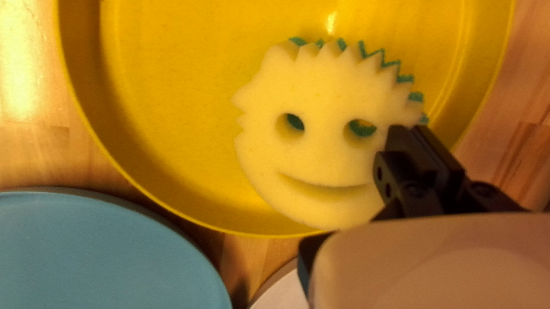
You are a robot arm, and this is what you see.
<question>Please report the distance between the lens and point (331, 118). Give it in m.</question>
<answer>0.152m.</answer>
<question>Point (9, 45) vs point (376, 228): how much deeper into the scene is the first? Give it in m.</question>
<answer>0.101m more distance.</answer>
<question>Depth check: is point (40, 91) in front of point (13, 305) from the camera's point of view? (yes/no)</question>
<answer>Yes.</answer>
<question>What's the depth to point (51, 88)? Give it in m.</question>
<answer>I'd say 0.191m.</answer>
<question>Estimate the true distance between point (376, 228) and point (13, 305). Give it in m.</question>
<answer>Around 0.292m, point to point.</answer>
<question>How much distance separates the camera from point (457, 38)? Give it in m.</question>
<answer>0.212m from the camera.</answer>
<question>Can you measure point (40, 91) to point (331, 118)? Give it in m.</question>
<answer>They're about 0.168m apart.</answer>
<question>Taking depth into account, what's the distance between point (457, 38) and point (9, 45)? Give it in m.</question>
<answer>~0.266m</answer>
